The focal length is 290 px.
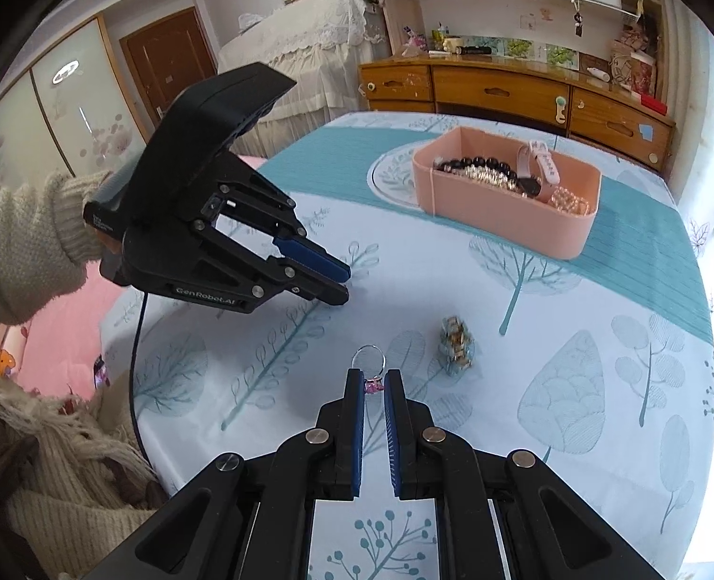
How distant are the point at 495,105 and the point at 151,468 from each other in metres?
1.147

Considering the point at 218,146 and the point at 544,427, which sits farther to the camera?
the point at 544,427

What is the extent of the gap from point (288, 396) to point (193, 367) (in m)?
0.101

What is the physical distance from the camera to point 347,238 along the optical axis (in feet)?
0.881

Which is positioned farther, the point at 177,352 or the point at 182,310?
the point at 182,310

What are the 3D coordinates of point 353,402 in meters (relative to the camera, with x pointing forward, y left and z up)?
(0.093, 0.001, -0.038)

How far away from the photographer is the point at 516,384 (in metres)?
0.147

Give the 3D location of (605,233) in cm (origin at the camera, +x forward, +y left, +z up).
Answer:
(20.3, -24.1, 6.0)

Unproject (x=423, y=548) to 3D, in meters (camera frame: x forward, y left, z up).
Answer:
(0.101, -0.032, -0.130)

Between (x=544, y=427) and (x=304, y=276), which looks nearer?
(x=544, y=427)

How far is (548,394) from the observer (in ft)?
0.447

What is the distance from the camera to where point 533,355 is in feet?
0.509

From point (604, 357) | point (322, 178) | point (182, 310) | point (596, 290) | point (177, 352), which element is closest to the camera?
point (604, 357)

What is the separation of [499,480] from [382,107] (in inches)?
51.42

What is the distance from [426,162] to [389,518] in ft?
0.988

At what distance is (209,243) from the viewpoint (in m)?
0.136

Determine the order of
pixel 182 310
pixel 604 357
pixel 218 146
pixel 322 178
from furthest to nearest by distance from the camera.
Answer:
pixel 322 178
pixel 182 310
pixel 604 357
pixel 218 146

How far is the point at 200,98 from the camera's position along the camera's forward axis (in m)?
0.071

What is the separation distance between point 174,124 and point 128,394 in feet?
0.846

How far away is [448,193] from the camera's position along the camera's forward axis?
0.766ft

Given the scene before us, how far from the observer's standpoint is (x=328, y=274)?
0.665 ft

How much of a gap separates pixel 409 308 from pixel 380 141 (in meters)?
0.334

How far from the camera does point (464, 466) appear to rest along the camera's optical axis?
5.8cm
